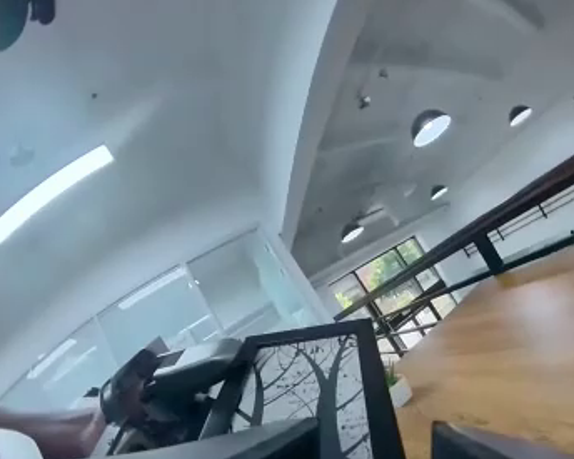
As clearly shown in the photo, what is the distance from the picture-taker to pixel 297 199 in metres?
2.554

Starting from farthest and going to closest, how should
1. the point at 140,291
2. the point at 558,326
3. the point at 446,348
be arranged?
the point at 140,291
the point at 446,348
the point at 558,326

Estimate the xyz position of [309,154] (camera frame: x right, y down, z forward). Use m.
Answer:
(0.158, -0.586, 2.034)

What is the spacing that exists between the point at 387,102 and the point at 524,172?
344.9 cm

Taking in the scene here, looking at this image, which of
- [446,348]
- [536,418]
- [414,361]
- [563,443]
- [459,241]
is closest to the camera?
[563,443]

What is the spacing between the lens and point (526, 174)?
12.786 ft

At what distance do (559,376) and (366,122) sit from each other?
4261 mm

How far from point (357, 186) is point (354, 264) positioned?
166.7 cm

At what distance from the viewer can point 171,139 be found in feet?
9.408

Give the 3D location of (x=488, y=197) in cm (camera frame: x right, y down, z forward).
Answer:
(461.3, -104.9, 486.4)

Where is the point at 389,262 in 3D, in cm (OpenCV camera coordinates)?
(239.3, 72.7, 561.5)

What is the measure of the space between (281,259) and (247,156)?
1257 millimetres

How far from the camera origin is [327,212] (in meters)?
5.332

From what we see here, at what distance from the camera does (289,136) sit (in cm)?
195.6

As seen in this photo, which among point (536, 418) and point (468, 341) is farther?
point (468, 341)

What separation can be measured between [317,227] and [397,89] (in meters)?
2.871

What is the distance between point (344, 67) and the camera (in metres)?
1.431

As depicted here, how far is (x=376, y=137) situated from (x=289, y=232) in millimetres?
2508

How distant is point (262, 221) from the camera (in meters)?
3.010

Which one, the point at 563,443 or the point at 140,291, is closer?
the point at 563,443

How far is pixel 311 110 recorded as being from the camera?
165.8cm

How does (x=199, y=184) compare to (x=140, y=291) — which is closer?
(x=140, y=291)

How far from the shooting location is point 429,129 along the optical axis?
8.177 ft
